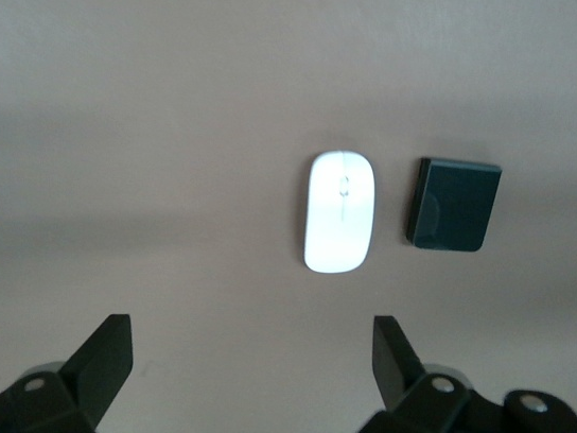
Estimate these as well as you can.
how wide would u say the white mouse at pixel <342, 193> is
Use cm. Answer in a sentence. From the image, the width of the white mouse at pixel <342, 193> is estimated at 5.5 centimetres.
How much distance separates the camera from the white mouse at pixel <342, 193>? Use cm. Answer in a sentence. The depth of the white mouse at pixel <342, 193> is 34.0 centimetres.
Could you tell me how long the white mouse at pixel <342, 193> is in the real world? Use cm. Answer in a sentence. The real-world length of the white mouse at pixel <342, 193> comes to approximately 10.7 centimetres.
